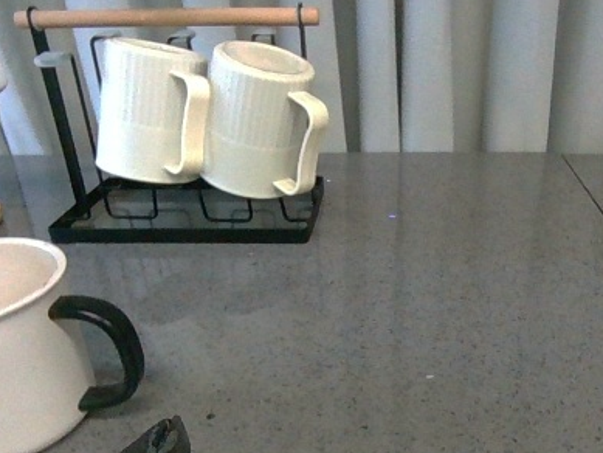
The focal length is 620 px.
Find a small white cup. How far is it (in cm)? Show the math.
Position in the image: (157, 90)
Endpoints: (148, 181), (158, 43)
Size in the image = √((158 − 148)² + (181 − 43)²) = 138 px
Actual size ≈ 10.2 cm
Distance from the camera = focal length × actual size / size in the image = 620 × 10.2 / 138 = 45.8 cm
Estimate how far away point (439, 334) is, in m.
0.407
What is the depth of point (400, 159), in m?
0.728
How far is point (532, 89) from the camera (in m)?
0.712
